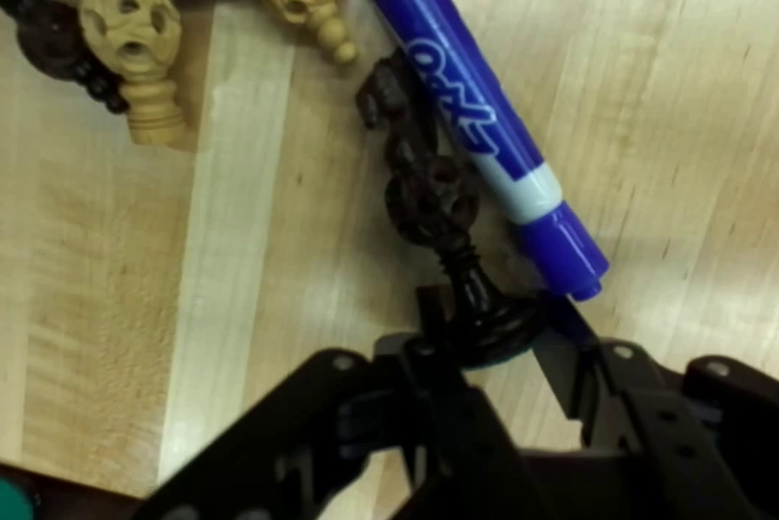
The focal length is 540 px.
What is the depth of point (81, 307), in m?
0.184
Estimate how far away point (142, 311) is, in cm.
18.2
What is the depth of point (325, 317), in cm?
17.7
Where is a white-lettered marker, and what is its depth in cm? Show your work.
Location: (494, 139)
Endpoints: (471, 155), (523, 124)
Apparent size = sqrt((523 - 471)**2 + (155 - 124)**2) = 61 px
Physical size ~ 1.6 cm
Distance from the camera = focal length * physical size / apparent size = 540 * 1.6 / 61 = 14.2 cm
